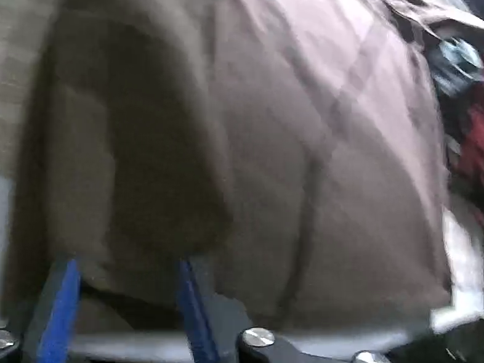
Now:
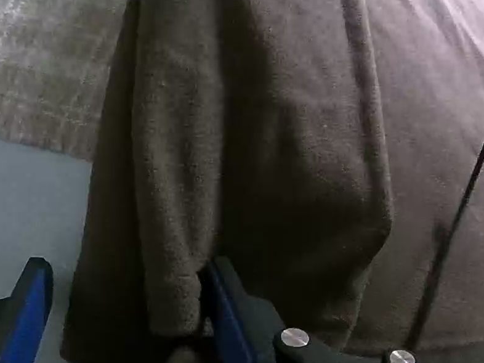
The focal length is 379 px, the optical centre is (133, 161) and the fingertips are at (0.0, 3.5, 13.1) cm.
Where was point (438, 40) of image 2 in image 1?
[288, 76]
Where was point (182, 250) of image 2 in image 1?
[83, 248]
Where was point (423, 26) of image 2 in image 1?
[274, 66]
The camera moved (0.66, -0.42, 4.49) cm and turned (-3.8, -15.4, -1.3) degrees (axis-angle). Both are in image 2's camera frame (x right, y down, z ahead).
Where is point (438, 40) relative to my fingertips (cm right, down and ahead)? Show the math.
Same point in image 1: (288, 76)
Lens distortion: too large to triangulate
Estimated depth ≈ 14.8 cm
Right of the camera ≈ 16.6 cm
Down from the camera ≈ -6.6 cm
Offset = (right, down, depth) - fingertips = (16.6, -6.6, 14.8) - (0.0, 3.5, 13.1) = (16.6, -10.1, 1.7) cm
Between the fingers? no
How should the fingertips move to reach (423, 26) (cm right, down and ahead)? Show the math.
Same point in image 1: (274, 66)
Lens distortion: too large to triangulate
Estimated depth ≈ 14.9 cm
Right of the camera ≈ 15.6 cm
Down from the camera ≈ -7.3 cm
Offset = (right, down, depth) - fingertips = (15.6, -7.3, 14.9) - (0.0, 3.5, 13.1) = (15.6, -10.8, 1.8) cm
Between the fingers? no
